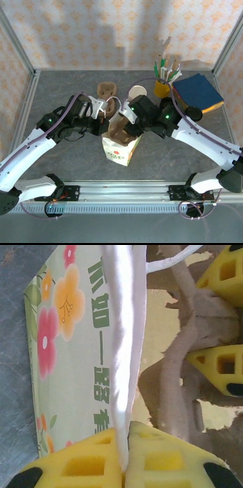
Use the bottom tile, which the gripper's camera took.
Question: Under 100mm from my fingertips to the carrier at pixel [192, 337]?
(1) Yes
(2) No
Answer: (1)

